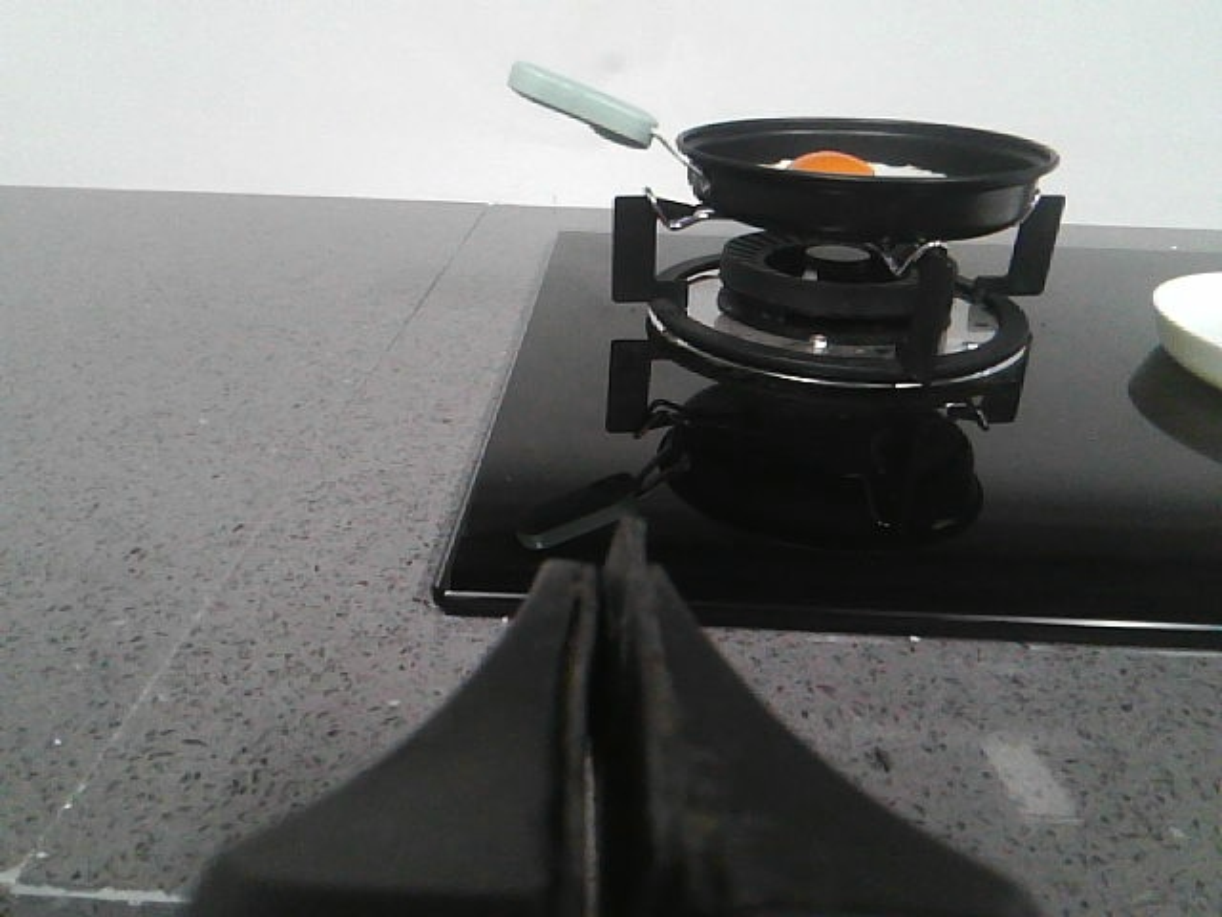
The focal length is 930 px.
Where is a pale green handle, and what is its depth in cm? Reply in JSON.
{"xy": [583, 100], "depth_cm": 38.0}
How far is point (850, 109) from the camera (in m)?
0.686
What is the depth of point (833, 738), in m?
0.214
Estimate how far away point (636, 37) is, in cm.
66.7
